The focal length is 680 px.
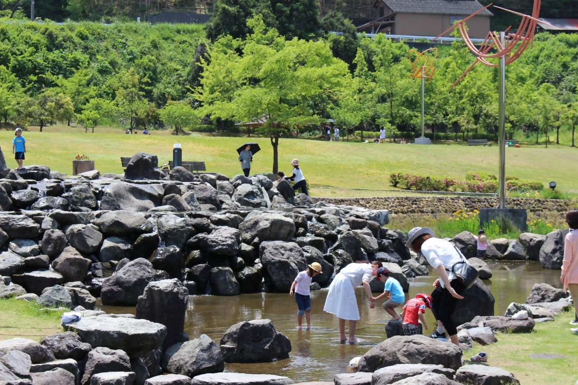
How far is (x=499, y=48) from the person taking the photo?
2628 cm

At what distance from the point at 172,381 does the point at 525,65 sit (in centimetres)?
6797

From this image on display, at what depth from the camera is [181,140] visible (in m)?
42.3

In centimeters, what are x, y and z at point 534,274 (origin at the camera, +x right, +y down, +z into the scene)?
(734, 246, 2047)

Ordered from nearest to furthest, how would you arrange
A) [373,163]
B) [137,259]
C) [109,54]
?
[137,259]
[373,163]
[109,54]

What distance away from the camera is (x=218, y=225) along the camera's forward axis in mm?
18812

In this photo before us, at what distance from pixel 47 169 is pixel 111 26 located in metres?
54.7

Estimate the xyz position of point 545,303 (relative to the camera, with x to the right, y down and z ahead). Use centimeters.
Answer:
(495, 213, 1321)

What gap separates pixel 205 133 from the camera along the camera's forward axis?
54.4 meters

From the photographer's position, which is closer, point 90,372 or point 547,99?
point 90,372

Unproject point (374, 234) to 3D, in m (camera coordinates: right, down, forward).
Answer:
(2.73, 1.33, 21.97)

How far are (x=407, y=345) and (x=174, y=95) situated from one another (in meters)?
54.8

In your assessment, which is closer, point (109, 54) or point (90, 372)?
point (90, 372)

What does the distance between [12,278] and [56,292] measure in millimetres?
3497

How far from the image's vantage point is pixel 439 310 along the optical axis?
907 centimetres

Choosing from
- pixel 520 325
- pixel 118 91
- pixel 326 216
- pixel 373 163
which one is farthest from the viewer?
pixel 118 91

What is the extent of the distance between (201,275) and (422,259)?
779 centimetres

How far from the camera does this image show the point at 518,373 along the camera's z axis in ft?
27.1

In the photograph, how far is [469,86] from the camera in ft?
188

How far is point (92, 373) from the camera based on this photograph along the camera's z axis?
8.55m

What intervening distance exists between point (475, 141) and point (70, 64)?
35.7 m

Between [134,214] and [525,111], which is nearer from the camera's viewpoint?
[134,214]

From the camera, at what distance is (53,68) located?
196 feet
